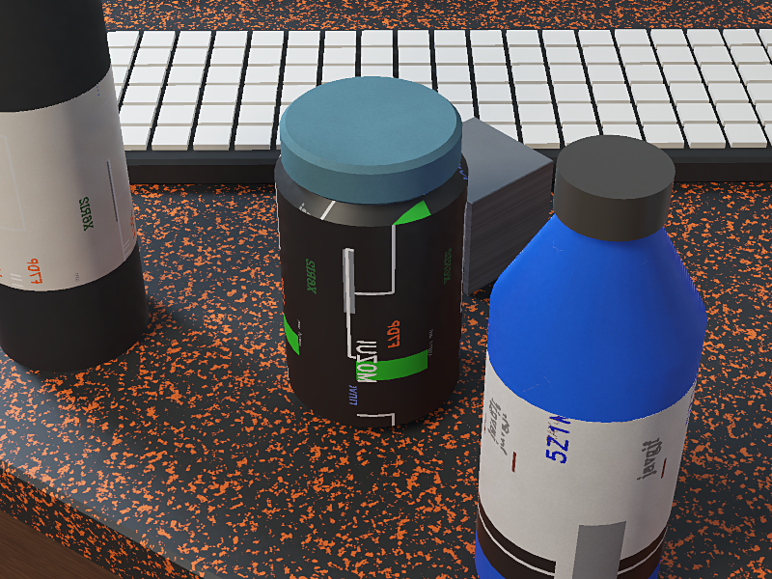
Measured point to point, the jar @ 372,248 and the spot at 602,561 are 12.0 centimetres apart.
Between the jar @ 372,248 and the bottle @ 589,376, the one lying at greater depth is the jar.
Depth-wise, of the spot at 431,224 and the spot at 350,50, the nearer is the spot at 431,224.
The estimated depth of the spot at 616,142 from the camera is 34.1 centimetres.
